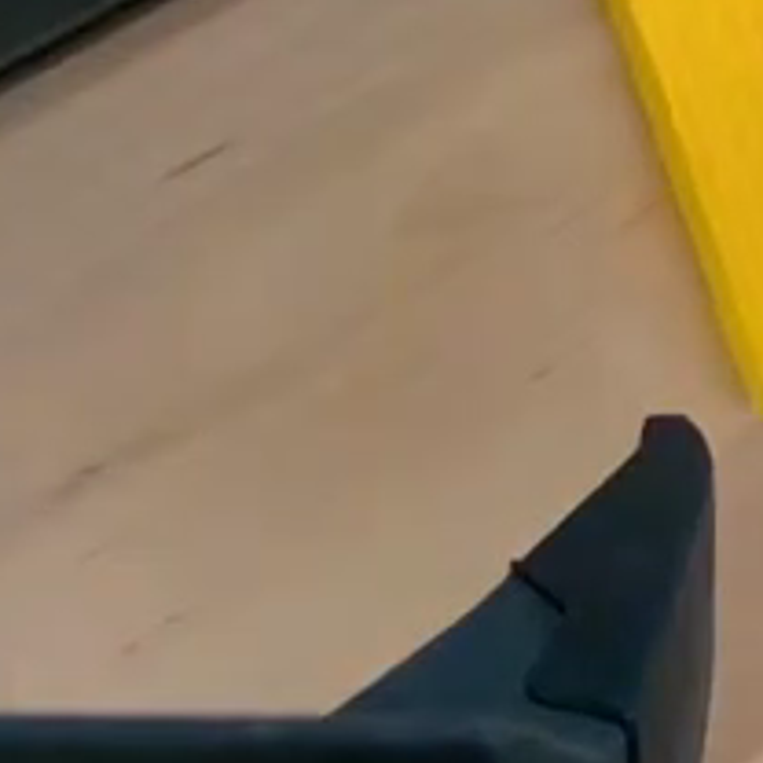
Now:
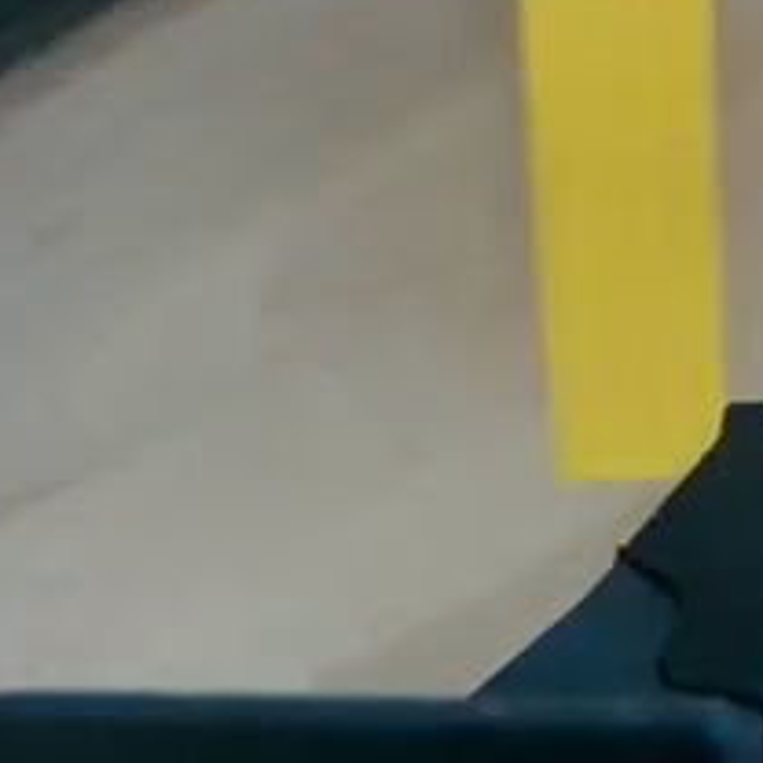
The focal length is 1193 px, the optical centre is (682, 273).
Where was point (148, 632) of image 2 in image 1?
[285, 585]
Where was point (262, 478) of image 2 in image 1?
[408, 404]
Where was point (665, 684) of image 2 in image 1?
on the gripper
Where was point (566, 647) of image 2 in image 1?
on the gripper
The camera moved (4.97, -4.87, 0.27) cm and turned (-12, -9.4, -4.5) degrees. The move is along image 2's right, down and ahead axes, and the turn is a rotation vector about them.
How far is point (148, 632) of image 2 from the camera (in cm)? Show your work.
In image 1: (285, 585)
Lens distortion: small
Corrected for the turn = (285, 585) rotated by (12, 9.4, 4.5) degrees = (489, 299)
Parallax in x = 489 - 148 = 341 px
Pixels from centre = 489 - 682 = -193 px
Depth = (focal length · move right - pixels from centre · move ahead) / parallax = (1193 · 4.97 - (-193) · 0.27) / 341 = (5929.21 - (-52.11)) / 341 = 5981.32 / 341 = 17.5 cm
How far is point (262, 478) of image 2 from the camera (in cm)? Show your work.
In image 1: (408, 404)
Lens distortion: small
Corrected for the turn = (408, 404) rotated by (12, 9.4, 4.5) degrees = (609, 139)
Parallax in x = 609 - 262 = 347 px
Pixels from centre = 609 - 682 = -73 px
Depth = (focal length · move right - pixels from centre · move ahead) / parallax = (1193 · 4.97 - (-73) · 0.27) / 347 = (5929.21 - (-19.71)) / 347 = 5948.92 / 347 = 17.1 cm
